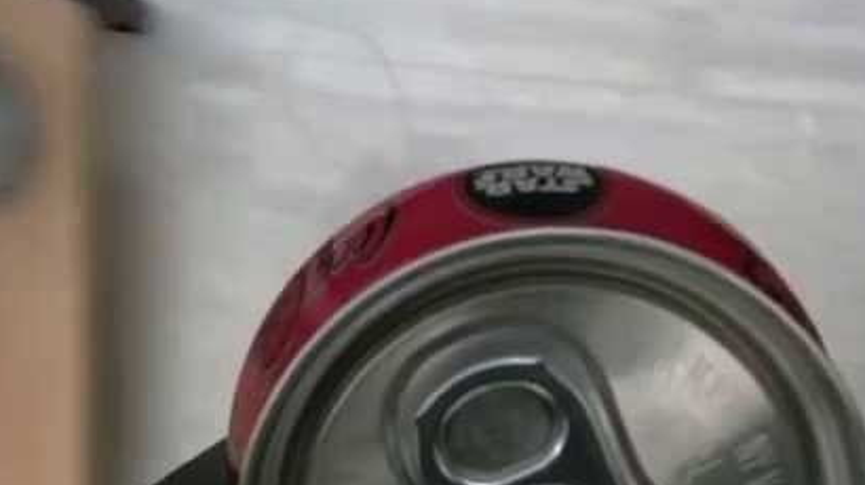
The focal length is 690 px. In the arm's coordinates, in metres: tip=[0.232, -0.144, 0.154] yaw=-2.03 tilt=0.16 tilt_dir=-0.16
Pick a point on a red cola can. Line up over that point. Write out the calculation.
Red cola can: pixel (558, 460)
Going straight down, the gripper lands at: (517, 450)
Offset right in the picture ≈ 0.001 m
Offset up in the picture ≈ 0.015 m
Picture right, in the arm's axes = (cos(yaw), sin(yaw)) = (cos(-2.03), sin(-2.03)) = (-0.443, -0.896)
Picture up, in the arm's axes = (-sin(yaw), cos(yaw)) = (0.896, -0.443)
Move = offset right × picture right + offset up × picture up = 0.001 × (-0.443, -0.896) + 0.015 × (0.896, -0.443) = (0.013, -0.008) m
New position = tip + move = (0.232, -0.144) + (0.013, -0.008) = (0.245, -0.152) m
Distance to move = √(0.013² + (-0.008)²) = 0.015 m
Already lined up (within 0.02 m)? 0.015 < 0.02, so yes
